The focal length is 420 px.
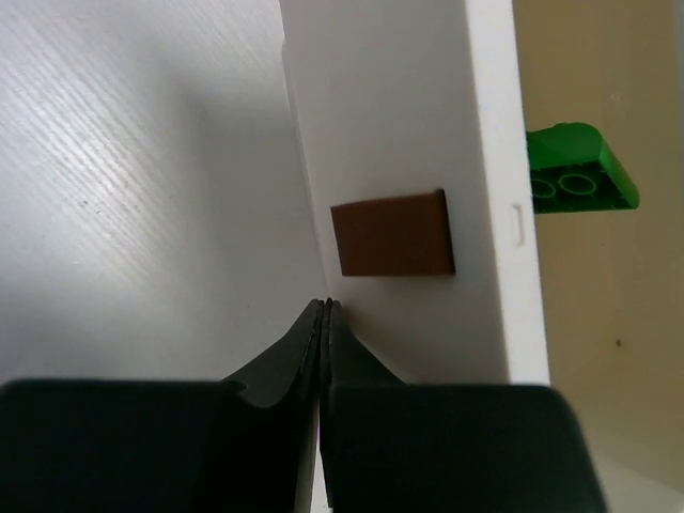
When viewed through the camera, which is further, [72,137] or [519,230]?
[72,137]

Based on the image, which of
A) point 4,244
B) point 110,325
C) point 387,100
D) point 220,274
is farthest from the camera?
point 220,274

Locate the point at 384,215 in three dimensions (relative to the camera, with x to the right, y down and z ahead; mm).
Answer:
(10, -11, 101)

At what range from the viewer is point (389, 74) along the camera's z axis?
94 millimetres

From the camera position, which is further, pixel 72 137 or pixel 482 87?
pixel 72 137

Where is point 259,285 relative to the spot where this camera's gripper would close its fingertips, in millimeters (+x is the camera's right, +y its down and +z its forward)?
(-53, 0, 147)

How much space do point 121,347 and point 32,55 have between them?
0.168 meters

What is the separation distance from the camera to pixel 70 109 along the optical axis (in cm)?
23.1

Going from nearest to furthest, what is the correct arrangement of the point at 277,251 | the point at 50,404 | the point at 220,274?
1. the point at 50,404
2. the point at 220,274
3. the point at 277,251

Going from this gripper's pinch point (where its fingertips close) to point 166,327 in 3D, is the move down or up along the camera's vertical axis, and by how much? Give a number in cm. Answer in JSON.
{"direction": "down", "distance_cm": 2.4}

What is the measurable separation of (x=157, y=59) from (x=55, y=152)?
0.082 metres

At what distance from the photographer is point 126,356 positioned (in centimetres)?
25.2

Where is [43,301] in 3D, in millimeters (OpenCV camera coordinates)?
(-165, 22, 229)

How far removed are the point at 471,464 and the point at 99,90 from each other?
280 millimetres

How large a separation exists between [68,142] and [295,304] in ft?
0.570

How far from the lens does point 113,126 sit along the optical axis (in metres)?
0.243

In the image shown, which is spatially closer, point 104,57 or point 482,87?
point 482,87

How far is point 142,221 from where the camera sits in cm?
25.4

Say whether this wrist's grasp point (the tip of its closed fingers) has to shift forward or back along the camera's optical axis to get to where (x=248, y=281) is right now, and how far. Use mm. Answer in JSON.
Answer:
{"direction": "forward", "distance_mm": 143}

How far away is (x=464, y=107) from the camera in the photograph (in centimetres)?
7.8

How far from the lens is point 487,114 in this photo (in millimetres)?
76

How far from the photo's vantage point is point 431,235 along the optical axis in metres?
0.090

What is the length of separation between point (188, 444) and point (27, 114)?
0.862 ft

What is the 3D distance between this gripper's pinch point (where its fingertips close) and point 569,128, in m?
0.111

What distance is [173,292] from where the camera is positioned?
266mm

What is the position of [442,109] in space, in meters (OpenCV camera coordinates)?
(0.020, -0.030, 0.082)

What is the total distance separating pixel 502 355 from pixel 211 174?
23.8cm
